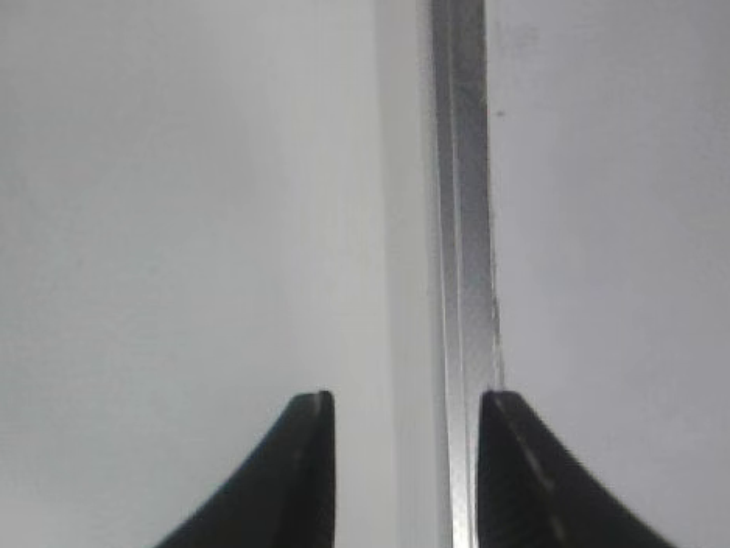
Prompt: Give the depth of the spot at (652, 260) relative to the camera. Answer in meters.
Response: 0.248 m.

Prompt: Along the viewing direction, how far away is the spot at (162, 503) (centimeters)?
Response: 27.4 cm.

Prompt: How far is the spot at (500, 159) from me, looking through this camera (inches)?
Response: 9.7 in.

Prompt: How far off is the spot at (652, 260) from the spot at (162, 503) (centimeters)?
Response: 18.6 cm.

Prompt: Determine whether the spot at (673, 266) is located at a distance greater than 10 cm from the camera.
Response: Yes.

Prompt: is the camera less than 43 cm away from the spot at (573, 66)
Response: Yes.

